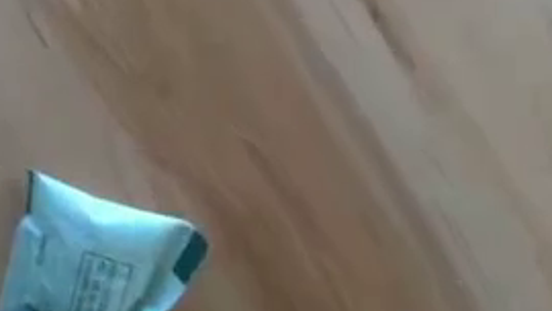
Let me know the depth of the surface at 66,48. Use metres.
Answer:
0.105 metres
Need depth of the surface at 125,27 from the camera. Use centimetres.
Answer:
10.8 centimetres
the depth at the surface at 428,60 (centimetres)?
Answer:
12.1 centimetres
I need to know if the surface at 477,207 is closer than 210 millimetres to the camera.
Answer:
yes
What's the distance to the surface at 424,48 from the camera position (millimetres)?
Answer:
120 millimetres
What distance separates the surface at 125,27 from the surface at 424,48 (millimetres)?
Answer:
50 millimetres
